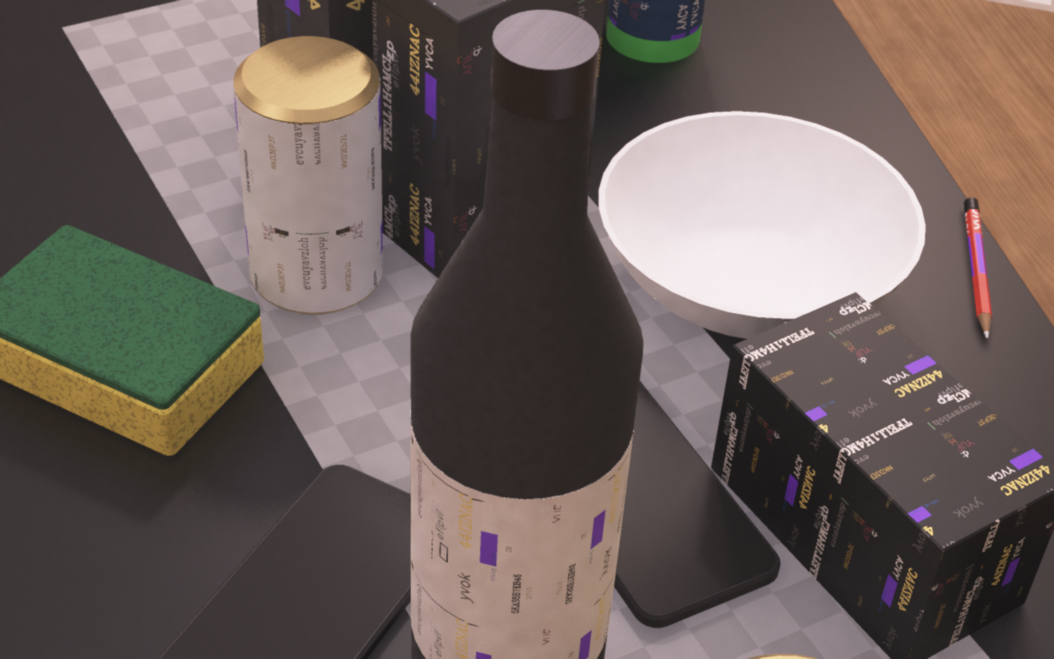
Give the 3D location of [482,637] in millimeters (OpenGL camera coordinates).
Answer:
(-16, -109, -606)

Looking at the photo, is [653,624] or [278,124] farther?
[278,124]

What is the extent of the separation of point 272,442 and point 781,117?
0.32m

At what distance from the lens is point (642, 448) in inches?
30.17

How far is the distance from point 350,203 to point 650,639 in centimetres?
24.5

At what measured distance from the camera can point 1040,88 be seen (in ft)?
7.17

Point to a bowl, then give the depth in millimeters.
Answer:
(757, 219), 893 millimeters

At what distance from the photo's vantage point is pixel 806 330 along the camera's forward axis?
2.380ft

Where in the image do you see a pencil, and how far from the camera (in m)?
(978, 264), 0.873 m

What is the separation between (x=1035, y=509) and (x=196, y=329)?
0.37 meters

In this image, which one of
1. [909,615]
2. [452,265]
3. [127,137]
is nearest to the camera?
[452,265]

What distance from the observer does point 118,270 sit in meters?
0.80

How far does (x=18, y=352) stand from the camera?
2.516 ft

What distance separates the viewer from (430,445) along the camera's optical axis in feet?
1.83

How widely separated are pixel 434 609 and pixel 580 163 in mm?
195

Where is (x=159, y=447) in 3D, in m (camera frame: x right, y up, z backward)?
(-0.163, -0.052, -0.757)

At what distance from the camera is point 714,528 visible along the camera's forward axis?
28.89 inches

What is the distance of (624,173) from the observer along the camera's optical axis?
2.826ft
